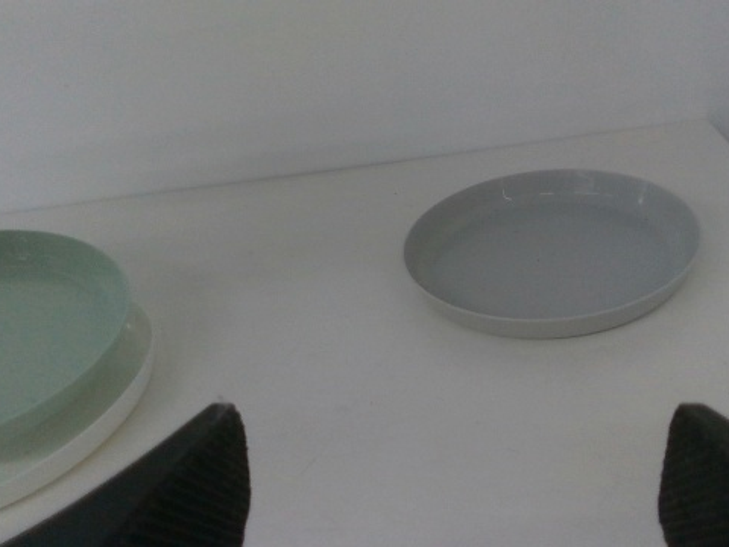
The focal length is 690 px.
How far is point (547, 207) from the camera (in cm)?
50.0
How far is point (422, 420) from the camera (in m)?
0.35
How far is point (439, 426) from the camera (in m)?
0.34
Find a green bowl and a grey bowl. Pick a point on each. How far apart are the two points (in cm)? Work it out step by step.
Green bowl: pixel (6, 328), depth ≈ 45.4 cm
Grey bowl: pixel (555, 249), depth ≈ 45.2 cm
Difference in the image plane ≈ 36.4 cm
Depth difference = 45.4 − 45.2 = 0.2 cm
Distance = √(difference in the image plane² + depth difference²) = √(36.4² + 0.2²) = 36.4 cm
